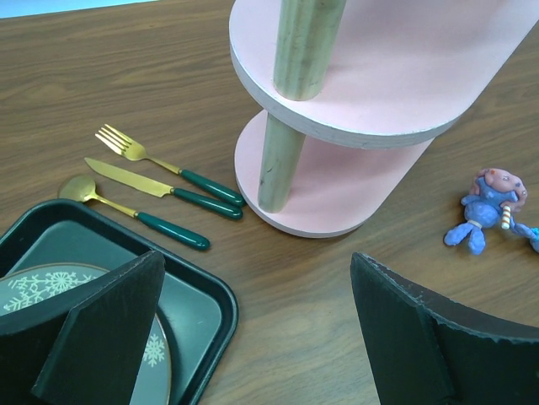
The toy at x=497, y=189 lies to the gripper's right.
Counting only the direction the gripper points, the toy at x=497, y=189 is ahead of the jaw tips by 164 mm.
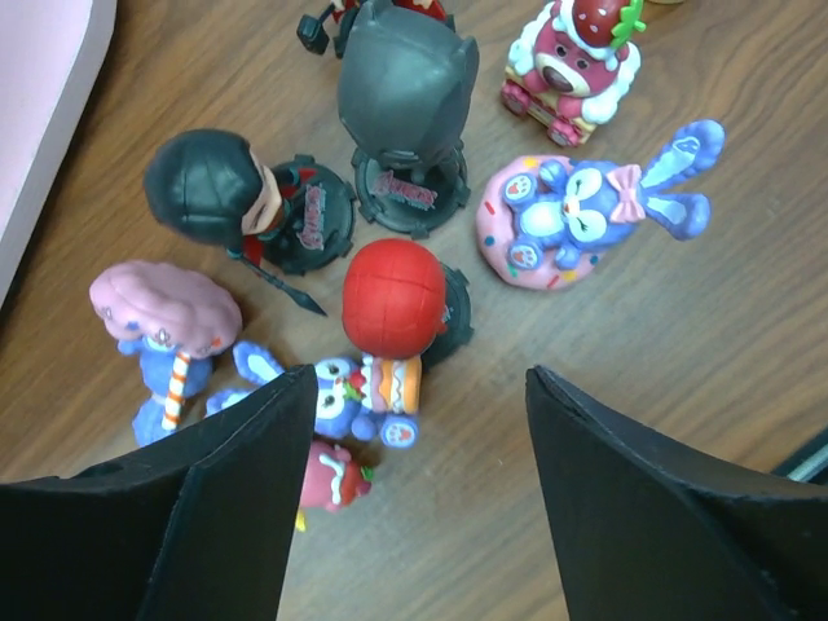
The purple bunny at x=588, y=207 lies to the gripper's right.
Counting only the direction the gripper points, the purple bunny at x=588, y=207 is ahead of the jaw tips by 80 mm.
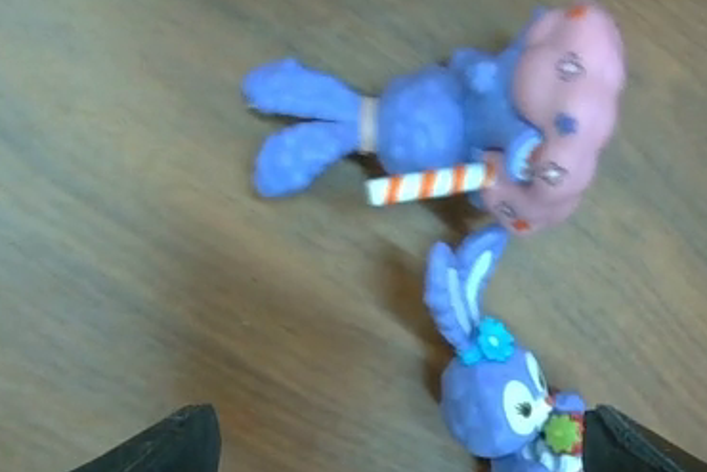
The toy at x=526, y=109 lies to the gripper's right.
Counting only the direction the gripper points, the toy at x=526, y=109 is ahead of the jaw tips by 63 mm.
